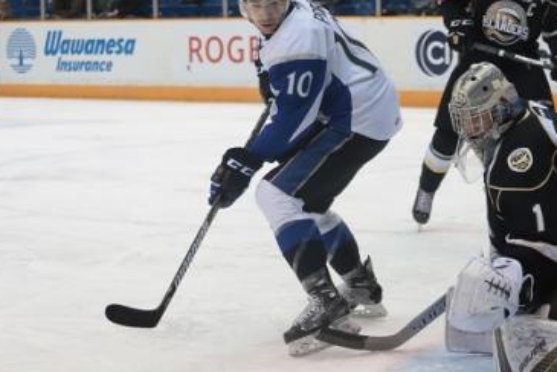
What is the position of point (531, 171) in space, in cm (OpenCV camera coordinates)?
(56, -3, 298)

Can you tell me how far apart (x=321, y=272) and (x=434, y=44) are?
27.3 ft

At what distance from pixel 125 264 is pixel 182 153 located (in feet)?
12.4

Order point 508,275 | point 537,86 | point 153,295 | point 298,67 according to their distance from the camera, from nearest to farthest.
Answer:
point 508,275 → point 298,67 → point 153,295 → point 537,86

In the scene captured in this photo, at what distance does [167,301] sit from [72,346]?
0.29m

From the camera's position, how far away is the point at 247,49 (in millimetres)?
13008

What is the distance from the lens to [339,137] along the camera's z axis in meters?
3.84

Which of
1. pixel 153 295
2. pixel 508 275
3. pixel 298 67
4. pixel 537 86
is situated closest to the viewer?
pixel 508 275

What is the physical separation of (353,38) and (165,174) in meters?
3.97

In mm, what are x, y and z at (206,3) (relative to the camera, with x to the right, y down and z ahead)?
(-701, -1783, 13303)

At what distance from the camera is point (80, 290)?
4.65 m

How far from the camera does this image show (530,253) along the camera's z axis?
3.01 m

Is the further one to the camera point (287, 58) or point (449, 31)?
point (449, 31)

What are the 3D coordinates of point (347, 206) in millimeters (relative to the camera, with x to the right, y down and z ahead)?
(326, 98, 6444)

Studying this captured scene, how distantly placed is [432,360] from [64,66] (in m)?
11.5

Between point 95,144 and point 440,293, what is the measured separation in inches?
216

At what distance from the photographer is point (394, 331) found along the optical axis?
395cm

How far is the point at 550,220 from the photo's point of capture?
3.00 meters

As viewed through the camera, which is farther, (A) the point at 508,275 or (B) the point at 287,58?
(B) the point at 287,58

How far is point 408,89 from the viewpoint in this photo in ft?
39.6

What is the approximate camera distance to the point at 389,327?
401 cm

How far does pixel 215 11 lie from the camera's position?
1323 cm

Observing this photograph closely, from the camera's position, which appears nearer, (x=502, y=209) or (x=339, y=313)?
(x=502, y=209)
